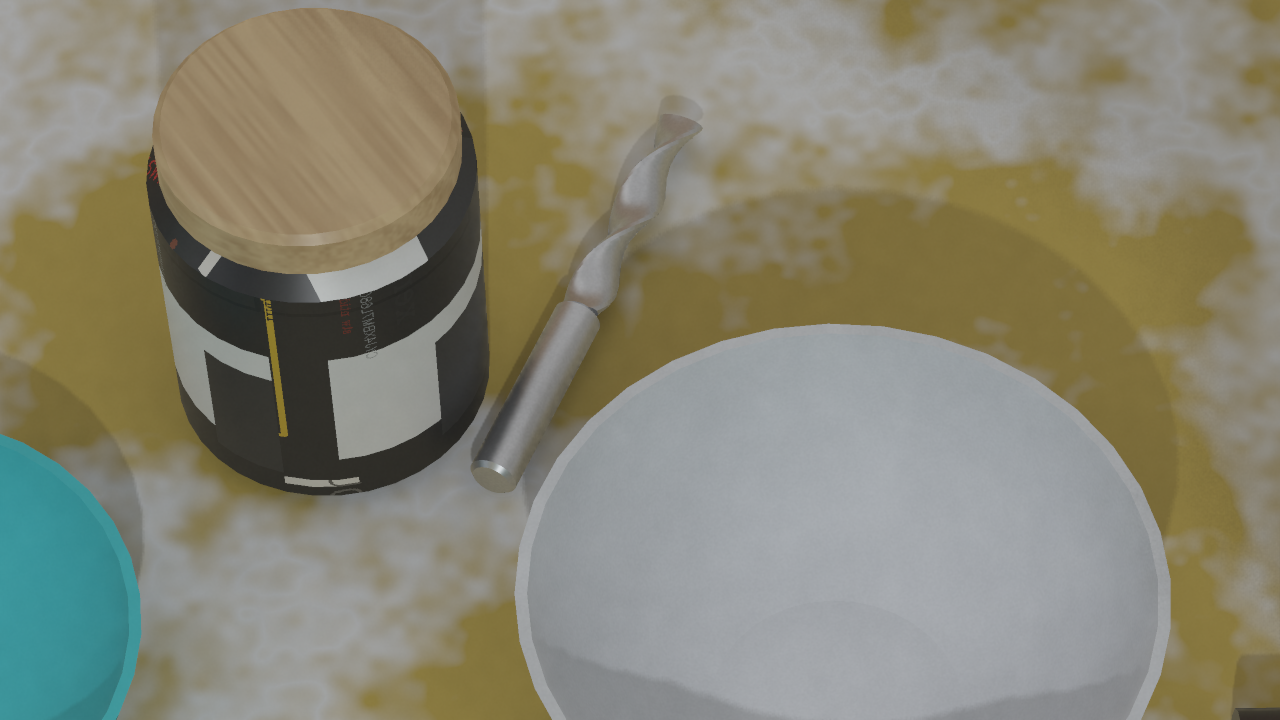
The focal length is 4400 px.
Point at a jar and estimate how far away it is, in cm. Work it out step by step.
Location: (320, 251)
Opposite edges: (160, 274), (480, 228)
Size in the image = sqrt((480 - 160)**2 + (274 - 228)**2) = 323 px
True size ~ 8.0 cm
Depth = focal length * true size / size in the image = 4400 * 8.0 / 323 = 109.0 cm
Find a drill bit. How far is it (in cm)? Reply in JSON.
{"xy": [577, 317], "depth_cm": 115.3}
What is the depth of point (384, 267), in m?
1.064
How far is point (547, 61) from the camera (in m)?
1.222
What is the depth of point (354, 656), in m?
1.107
